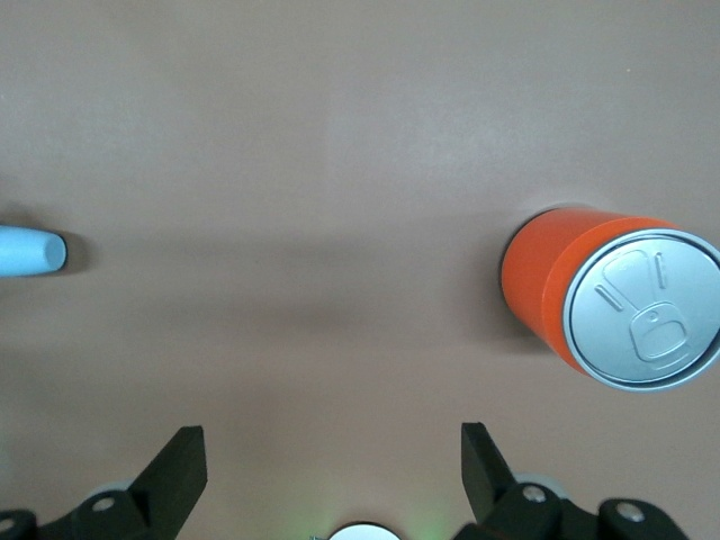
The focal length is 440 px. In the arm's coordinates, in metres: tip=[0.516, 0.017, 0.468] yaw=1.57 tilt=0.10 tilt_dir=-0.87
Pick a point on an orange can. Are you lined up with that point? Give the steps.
Orange can: at (615, 289)
Spot straight below the gripper: (377, 253)
Gap right in the picture ≈ 0.235 m
Gap up in the picture ≈ -0.006 m
Picture right, in the arm's axes = (cos(yaw), sin(yaw)) = (cos(1.57), sin(1.57)) = (0.001, 1.000)
Picture up, in the arm's axes = (-sin(yaw), cos(yaw)) = (-1.000, 0.001)
Move = gap right * picture right + gap up * picture up = 0.235 * (0.001, 1.000) + (-0.006) * (-1.000, 0.001) = (0.006, 0.235) m
New position = tip + move = (0.516, 0.017) + (0.006, 0.235) = (0.522, 0.252) m
Length of the move = sqrt(0.006^2 + 0.235^2) = 0.235 m
Lined up (within 0.02 m)? 0.235 >= 0.02, so no
